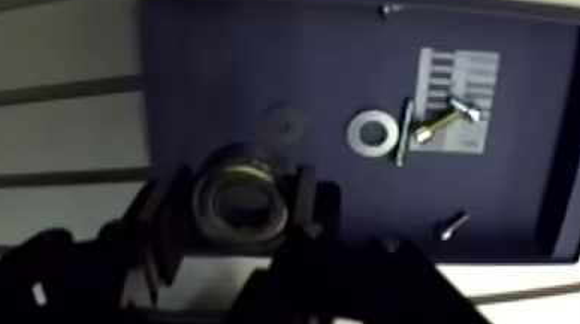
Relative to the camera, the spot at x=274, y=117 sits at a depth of 260 mm.
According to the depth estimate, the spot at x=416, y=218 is 284 mm from the camera.
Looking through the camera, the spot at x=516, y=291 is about 319 mm away.
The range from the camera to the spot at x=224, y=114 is 265 mm.
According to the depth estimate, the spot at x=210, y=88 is 260 mm from the camera.
